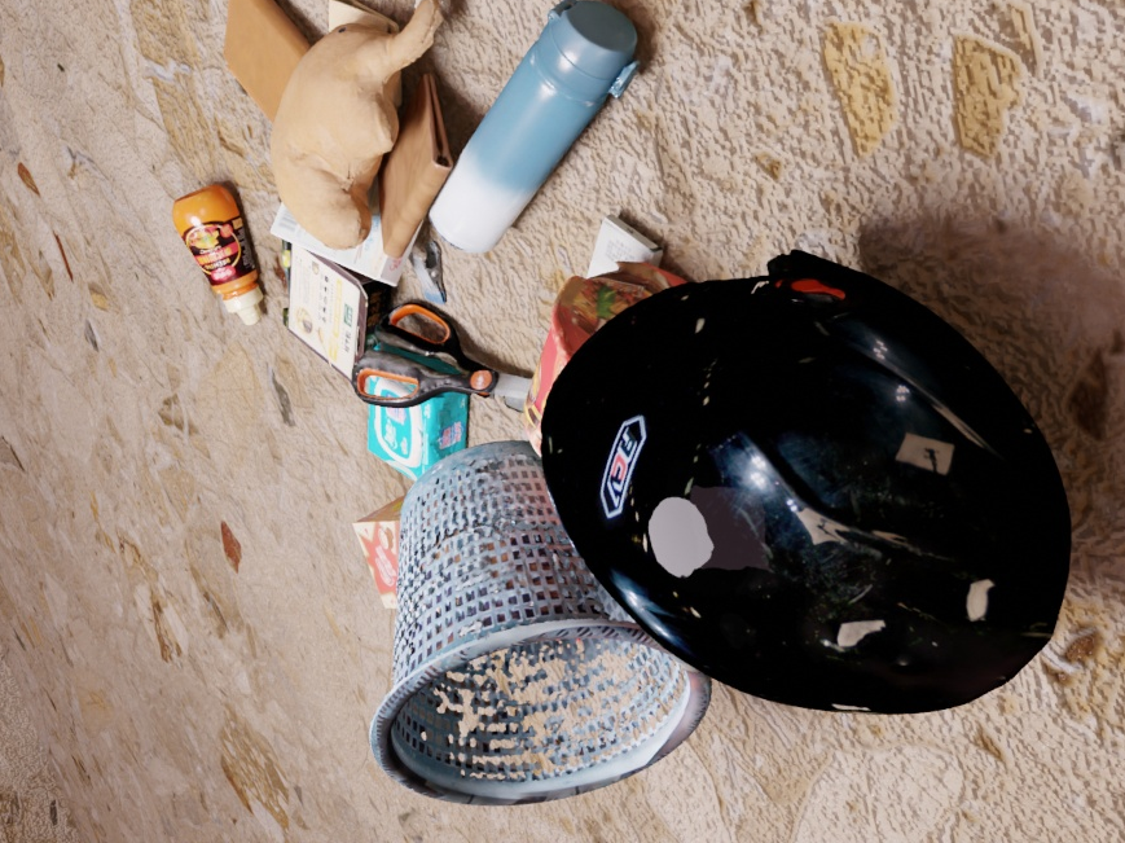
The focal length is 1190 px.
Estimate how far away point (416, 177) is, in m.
0.926
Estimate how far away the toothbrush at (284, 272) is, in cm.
118.4
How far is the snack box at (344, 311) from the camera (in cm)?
111.0
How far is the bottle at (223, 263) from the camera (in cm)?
123.7
